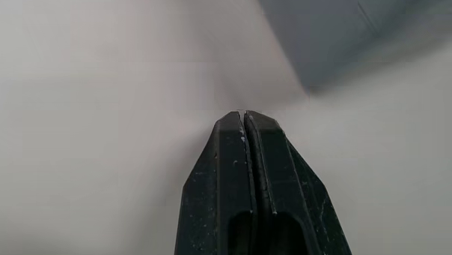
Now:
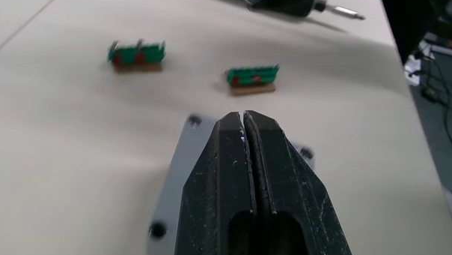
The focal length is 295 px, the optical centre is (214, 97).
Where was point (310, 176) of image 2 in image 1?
on the gripper
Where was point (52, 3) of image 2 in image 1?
out of view
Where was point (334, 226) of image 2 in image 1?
on the gripper
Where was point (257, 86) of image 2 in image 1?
out of view
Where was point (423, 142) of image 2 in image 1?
out of view
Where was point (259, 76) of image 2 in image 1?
out of view
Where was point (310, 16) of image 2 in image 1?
out of view
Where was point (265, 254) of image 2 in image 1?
on the gripper
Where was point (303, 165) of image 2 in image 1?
on the gripper
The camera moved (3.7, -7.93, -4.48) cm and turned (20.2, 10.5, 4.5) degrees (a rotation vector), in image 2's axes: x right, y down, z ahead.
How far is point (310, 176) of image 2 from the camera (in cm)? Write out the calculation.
In image 1: it moves with the camera, so can't triangulate
Depth by eye ≈ 6.5 cm
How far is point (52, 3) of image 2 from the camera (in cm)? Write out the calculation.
In image 1: out of view, so can't triangulate
Depth by eye ≈ 30.0 cm
